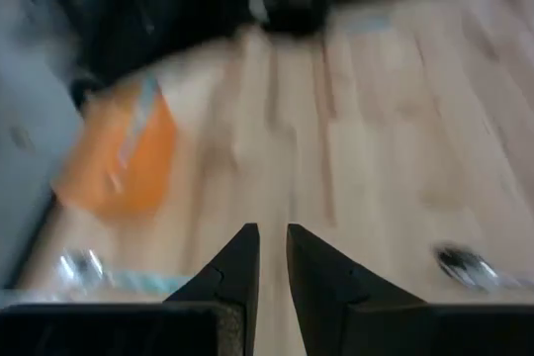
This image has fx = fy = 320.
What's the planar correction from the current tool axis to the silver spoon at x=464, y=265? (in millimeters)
Right: 186 mm, down: 113 mm
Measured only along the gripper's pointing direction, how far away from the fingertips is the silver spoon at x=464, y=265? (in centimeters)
14.5 cm
